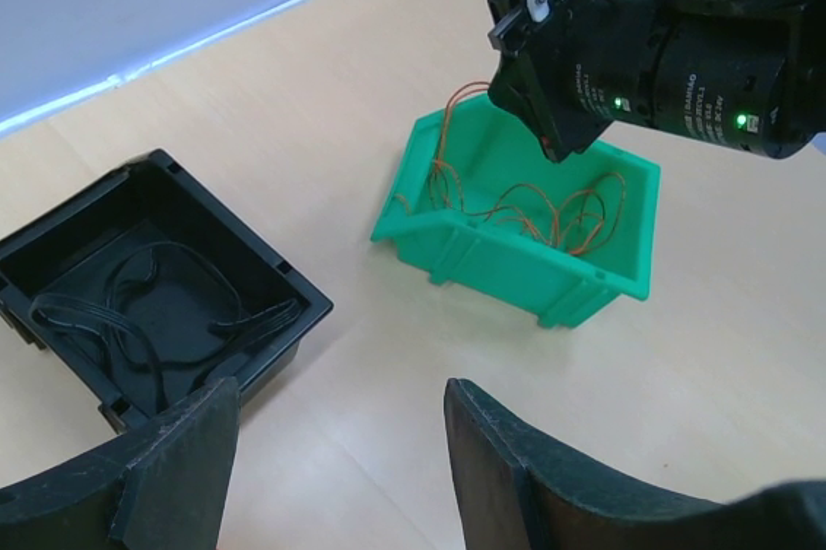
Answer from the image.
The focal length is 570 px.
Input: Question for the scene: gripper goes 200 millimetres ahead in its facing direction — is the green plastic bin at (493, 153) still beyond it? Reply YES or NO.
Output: YES
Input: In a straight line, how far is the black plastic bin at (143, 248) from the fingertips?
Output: 277 millimetres
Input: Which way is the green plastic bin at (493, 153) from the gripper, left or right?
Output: right
